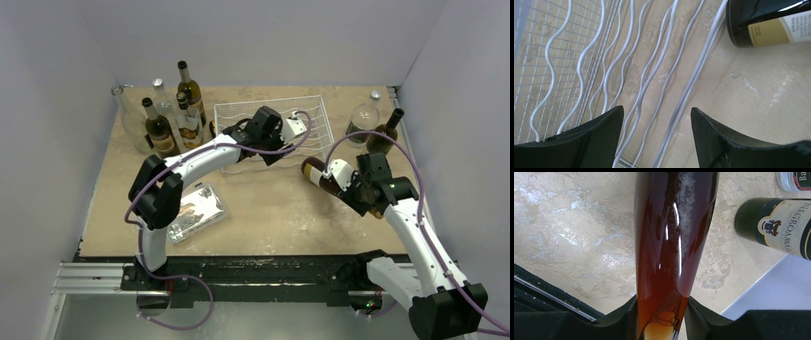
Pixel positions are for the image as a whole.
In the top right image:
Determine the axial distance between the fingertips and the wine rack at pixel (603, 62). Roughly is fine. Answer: Approx. 13 cm.
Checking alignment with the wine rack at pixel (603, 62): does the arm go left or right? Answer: Easy: left.
